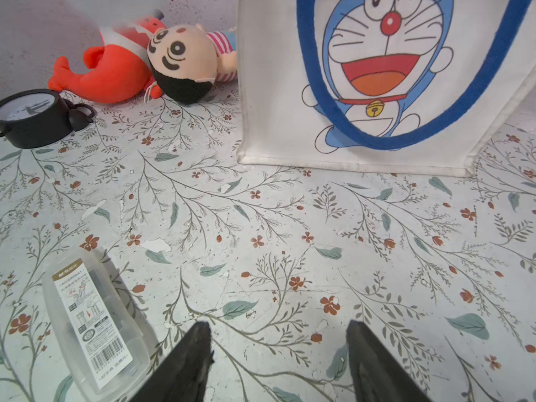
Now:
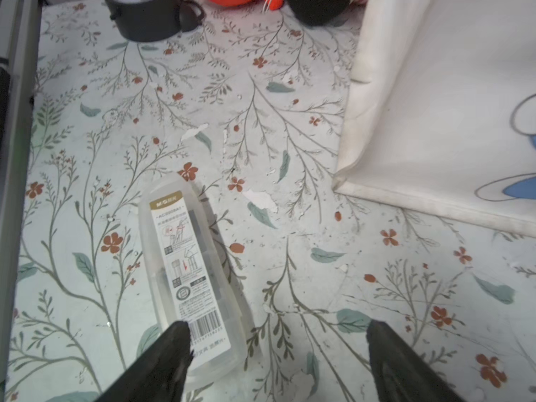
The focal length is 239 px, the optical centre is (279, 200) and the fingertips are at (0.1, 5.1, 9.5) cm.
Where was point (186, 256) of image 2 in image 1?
[89, 306]
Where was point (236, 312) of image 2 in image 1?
[138, 333]
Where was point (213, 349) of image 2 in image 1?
[118, 366]
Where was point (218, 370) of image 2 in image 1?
[126, 381]
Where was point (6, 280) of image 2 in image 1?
out of view
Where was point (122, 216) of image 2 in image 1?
[29, 298]
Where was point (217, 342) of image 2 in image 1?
[121, 360]
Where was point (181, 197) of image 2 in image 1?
[82, 263]
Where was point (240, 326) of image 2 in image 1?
[141, 343]
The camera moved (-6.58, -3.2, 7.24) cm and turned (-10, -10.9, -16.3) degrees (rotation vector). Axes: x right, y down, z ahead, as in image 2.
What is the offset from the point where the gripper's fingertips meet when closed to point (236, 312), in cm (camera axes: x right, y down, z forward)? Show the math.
Match in image 1: (138, 333)
Lens distortion: small
Without the rotation = (138, 333) rotated by (10, 10.9, 16.3) degrees = (179, 243)
Parallax in y = 243 - 312 = -69 px
Pixels from centre = 243 - 200 = 43 px
Depth = (focal length * move down - pixels from centre * move ahead) / parallax = (239 * (-3.2) - 43 * 7.24) / (-69) = (-764.8 - 311.32) / (-69) = -1076.12 / (-69) = 15.6 cm
Right of the camera: about -2.8 cm
Down from the camera: about 6.8 cm
From the fingertips = (right, down, depth) - fingertips = (-2.8, 6.8, 15.6) - (0.1, 5.1, 9.5) = (-2.9, 1.7, 6.1) cm
Between the fingers? no
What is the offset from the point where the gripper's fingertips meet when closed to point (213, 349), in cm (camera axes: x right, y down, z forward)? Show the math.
Match in image 1: (118, 366)
Lens distortion: small
Without the rotation = (118, 366) rotated by (10, 10.9, 16.3) degrees = (160, 262)
Parallax in y = 262 - 349 = -87 px
Pixels from centre = 262 - 200 = 62 px
Depth = (focal length * move down - pixels from centre * move ahead) / parallax = (239 * (-3.2) - 62 * 7.24) / (-87) = (-764.8 - 448.88) / (-87) = -1213.68 / (-87) = 14.0 cm
Right of the camera: about -3.8 cm
Down from the camera: about 8.2 cm
From the fingertips = (right, down, depth) - fingertips = (-3.8, 8.2, 14.0) - (0.1, 5.1, 9.5) = (-3.9, 3.1, 4.5) cm
Between the fingers? no
